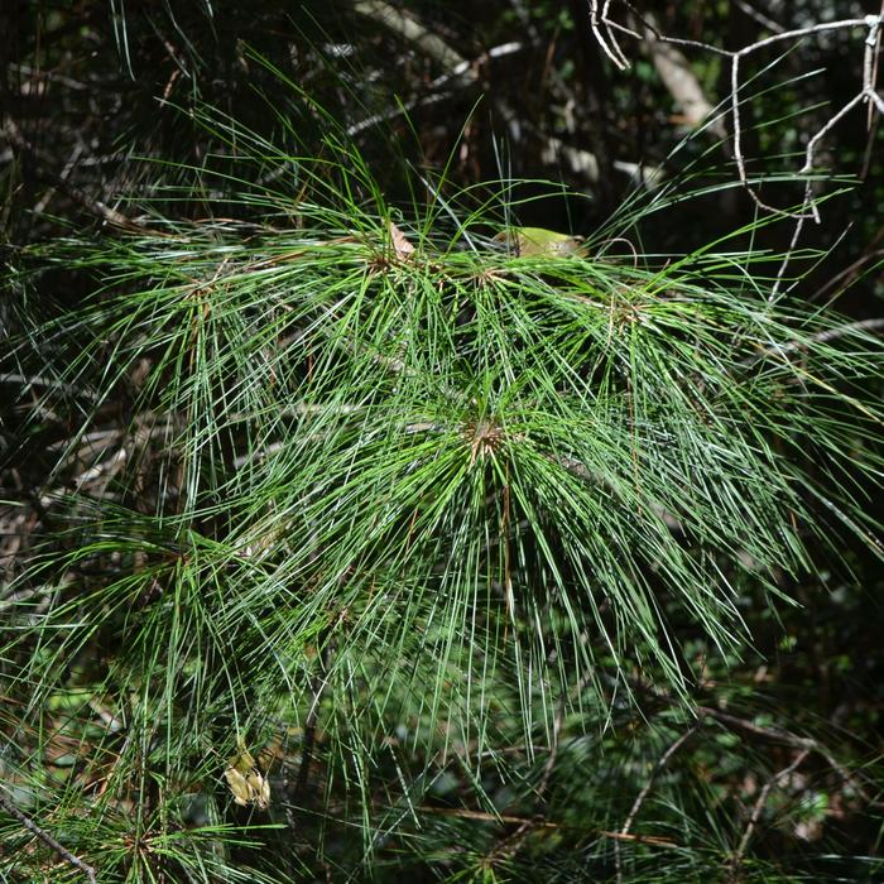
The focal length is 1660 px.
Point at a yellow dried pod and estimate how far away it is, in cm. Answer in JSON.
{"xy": [246, 781], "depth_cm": 104.4}
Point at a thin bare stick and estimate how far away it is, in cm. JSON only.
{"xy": [759, 810], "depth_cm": 135.6}
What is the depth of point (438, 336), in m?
0.98
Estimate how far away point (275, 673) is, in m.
1.02
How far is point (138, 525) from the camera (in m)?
1.08
